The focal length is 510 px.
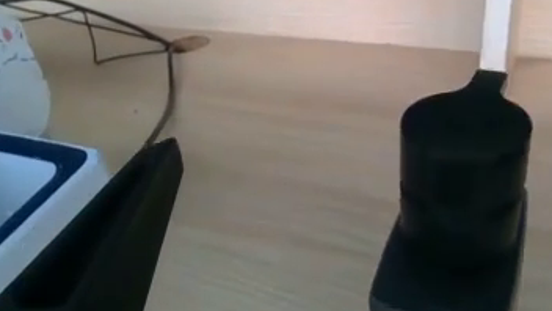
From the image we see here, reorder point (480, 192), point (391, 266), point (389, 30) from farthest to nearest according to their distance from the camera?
point (389, 30) > point (391, 266) > point (480, 192)

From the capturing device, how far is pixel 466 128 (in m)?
0.115

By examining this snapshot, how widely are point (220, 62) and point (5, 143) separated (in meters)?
0.278

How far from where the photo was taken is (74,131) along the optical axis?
0.482 meters

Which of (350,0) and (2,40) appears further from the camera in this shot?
(350,0)

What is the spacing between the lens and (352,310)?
255 millimetres

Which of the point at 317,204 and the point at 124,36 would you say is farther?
the point at 124,36

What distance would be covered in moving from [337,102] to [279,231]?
0.535 feet

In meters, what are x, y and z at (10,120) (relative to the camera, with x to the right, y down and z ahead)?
(-0.205, -0.027, 0.436)

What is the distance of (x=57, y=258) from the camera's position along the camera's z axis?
8.8 centimetres

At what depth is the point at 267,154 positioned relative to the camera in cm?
39.2

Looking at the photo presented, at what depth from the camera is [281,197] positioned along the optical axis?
1.132 feet

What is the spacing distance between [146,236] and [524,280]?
8.46 inches

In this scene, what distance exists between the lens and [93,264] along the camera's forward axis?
8.7 centimetres

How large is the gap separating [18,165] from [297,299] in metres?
0.164

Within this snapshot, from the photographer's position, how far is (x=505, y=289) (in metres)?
0.118

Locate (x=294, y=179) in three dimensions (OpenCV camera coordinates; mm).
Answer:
(13, 17, 360)

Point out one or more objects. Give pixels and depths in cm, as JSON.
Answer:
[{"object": "black square-bodied bottle", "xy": [450, 285], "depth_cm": 12.2}]
